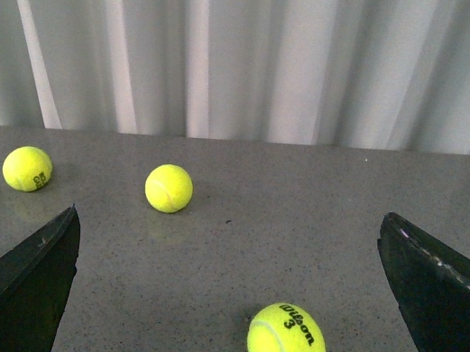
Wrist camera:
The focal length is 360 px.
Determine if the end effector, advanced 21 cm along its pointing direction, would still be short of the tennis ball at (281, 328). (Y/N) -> N
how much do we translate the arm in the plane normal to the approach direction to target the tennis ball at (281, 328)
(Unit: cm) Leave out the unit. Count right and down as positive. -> +6.5, +22.0
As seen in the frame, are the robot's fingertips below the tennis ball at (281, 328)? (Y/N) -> N
